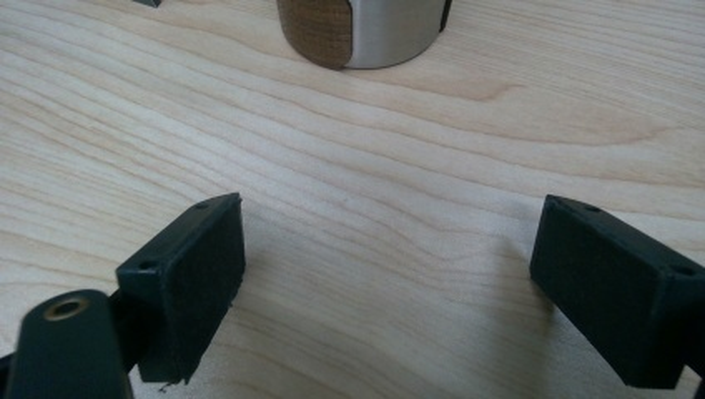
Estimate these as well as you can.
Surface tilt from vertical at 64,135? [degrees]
90
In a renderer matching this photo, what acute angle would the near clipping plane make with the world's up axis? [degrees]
63
